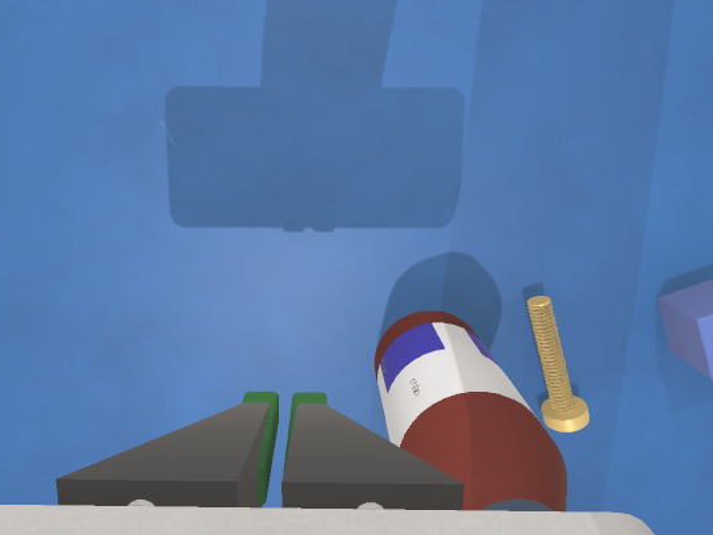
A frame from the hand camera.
shift to point the gripper at the bottle @ 466,416: right by 0.05 m and down by 0.01 m
remaining gripper advance to the bolt @ 561,400: 0.09 m
the block @ 707,326 left-right offset relative to the gripper: right by 0.16 m
